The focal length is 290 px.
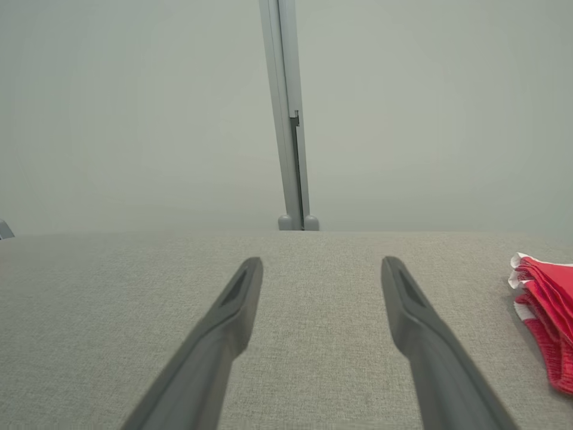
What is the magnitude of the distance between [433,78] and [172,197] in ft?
2.336

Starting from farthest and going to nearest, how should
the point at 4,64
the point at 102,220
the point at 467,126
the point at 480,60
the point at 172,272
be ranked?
the point at 102,220 > the point at 4,64 > the point at 467,126 > the point at 480,60 > the point at 172,272

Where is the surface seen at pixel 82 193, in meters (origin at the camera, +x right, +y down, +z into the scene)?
(-0.594, -0.061, 0.915)

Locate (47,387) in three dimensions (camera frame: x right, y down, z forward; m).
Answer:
(-0.204, 0.146, 0.251)

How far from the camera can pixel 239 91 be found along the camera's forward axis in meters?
0.696

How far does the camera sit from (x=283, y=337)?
265mm

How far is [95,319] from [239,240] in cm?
20.4

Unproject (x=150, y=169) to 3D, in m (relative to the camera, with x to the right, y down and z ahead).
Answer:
(-0.363, -0.119, 0.834)

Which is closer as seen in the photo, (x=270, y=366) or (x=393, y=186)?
(x=270, y=366)

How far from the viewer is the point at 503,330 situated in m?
0.244

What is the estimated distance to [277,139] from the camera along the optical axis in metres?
0.728

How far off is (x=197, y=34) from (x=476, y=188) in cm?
70.9

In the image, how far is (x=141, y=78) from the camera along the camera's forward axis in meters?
0.731

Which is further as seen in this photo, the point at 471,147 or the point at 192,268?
the point at 471,147

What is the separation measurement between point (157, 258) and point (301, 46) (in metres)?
0.498

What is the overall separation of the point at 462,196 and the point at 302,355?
62.2 centimetres

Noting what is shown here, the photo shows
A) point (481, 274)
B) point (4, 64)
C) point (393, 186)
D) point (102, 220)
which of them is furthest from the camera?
point (102, 220)

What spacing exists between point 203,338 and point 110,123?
2.883 ft

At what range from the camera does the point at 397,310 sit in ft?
0.268

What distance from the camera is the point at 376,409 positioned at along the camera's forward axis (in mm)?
198

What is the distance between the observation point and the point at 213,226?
2.867ft

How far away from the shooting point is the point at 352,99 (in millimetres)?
647

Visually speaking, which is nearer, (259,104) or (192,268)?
(192,268)
